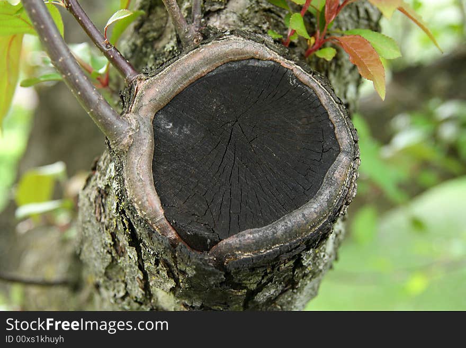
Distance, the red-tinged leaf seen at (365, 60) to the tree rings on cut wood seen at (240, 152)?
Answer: 83 mm
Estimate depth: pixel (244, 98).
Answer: 334 mm
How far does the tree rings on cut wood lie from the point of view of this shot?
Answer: 329 mm
